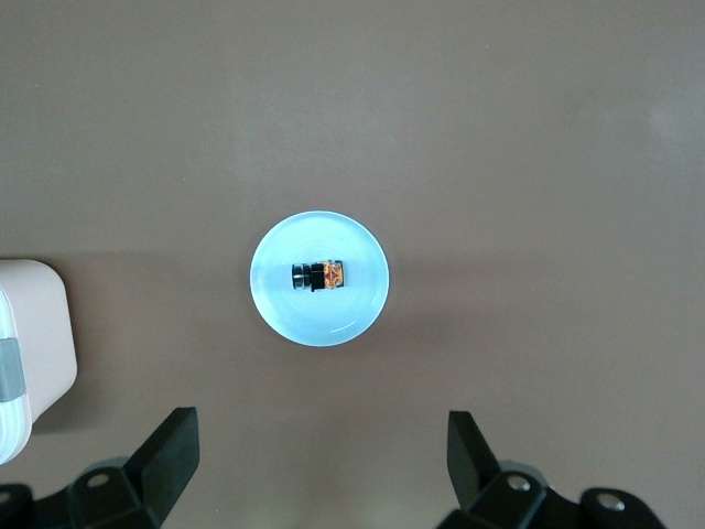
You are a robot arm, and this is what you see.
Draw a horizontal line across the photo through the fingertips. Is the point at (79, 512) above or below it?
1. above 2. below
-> 2
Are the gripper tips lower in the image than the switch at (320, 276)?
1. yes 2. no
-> 1
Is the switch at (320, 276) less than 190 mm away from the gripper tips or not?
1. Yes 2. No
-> 2
